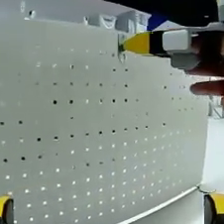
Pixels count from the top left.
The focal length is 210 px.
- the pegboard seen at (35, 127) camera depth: 27.7 centimetres
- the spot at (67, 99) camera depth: 30.2 centimetres
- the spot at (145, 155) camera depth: 40.4 centimetres
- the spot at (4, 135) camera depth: 25.3 centimetres
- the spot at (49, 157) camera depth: 29.3 centimetres
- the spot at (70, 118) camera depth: 31.0 centimetres
